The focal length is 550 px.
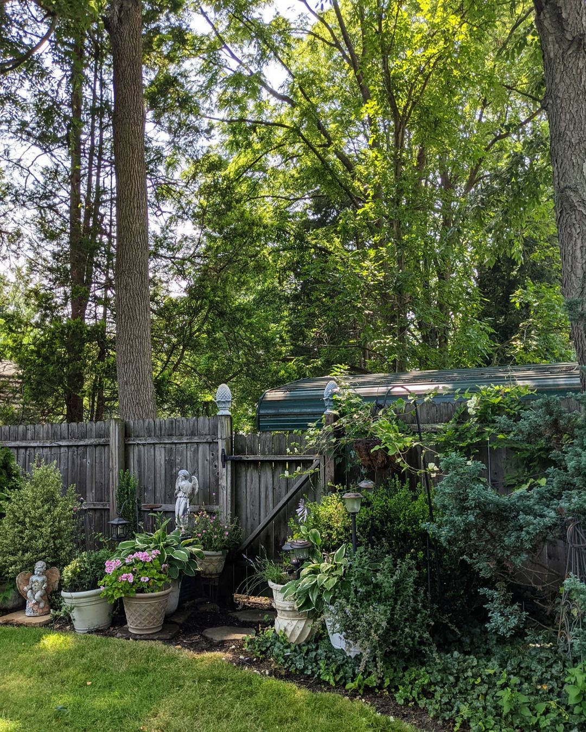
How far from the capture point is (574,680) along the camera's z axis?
8.97 ft

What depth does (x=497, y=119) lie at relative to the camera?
13789 mm

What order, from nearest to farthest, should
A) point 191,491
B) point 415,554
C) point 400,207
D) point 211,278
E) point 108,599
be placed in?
point 415,554 → point 108,599 → point 191,491 → point 400,207 → point 211,278

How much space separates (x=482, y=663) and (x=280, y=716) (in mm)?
1234

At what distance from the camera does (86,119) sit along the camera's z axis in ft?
37.4

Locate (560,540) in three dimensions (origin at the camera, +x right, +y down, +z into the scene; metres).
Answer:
(1.82, 1.19, 3.75)

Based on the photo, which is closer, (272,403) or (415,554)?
(415,554)

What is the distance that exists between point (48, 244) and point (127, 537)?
6960 mm

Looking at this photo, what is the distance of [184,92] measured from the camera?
36.2ft

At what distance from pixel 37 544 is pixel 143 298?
389cm

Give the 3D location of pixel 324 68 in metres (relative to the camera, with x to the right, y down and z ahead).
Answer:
(0.78, -7.31, 13.51)

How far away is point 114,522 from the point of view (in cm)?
555

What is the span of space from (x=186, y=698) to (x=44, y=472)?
344 cm

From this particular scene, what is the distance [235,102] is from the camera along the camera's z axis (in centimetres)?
1178

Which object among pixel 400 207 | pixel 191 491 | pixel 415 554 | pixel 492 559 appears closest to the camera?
pixel 492 559

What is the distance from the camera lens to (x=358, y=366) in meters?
12.5

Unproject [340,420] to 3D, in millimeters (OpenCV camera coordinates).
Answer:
(393, 451, 4562)

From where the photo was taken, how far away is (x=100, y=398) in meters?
11.3

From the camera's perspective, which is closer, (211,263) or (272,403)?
(272,403)

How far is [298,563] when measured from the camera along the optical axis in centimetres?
429

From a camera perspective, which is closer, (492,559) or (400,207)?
(492,559)

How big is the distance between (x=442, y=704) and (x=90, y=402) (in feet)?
31.7

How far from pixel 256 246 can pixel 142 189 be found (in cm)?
409
